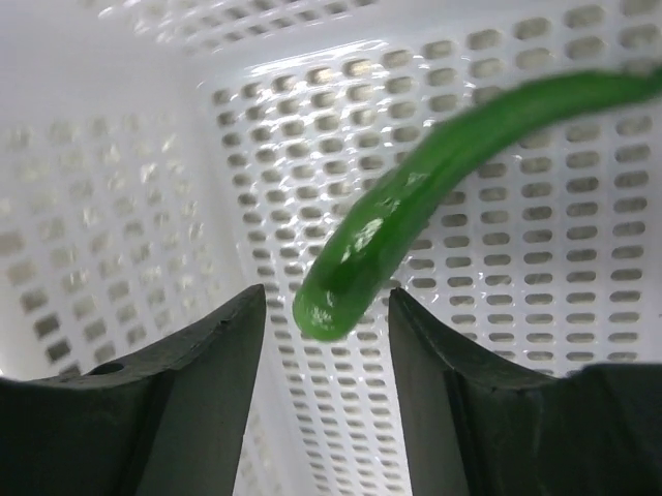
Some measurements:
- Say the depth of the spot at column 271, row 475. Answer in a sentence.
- The depth of the spot at column 271, row 475 is 0.235m.
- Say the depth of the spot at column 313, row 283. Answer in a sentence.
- The depth of the spot at column 313, row 283 is 0.146m.
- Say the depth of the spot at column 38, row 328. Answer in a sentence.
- The depth of the spot at column 38, row 328 is 0.138m.
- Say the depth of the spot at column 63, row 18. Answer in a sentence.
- The depth of the spot at column 63, row 18 is 0.120m.
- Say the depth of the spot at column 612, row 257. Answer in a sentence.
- The depth of the spot at column 612, row 257 is 0.157m.
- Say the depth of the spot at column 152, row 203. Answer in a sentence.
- The depth of the spot at column 152, row 203 is 0.172m.
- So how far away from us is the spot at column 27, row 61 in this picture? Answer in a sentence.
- Measured from the camera, the spot at column 27, row 61 is 0.124m away.
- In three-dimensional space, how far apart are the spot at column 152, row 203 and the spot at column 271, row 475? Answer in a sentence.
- A straight line from the spot at column 152, row 203 to the spot at column 271, row 475 would be 0.169m long.
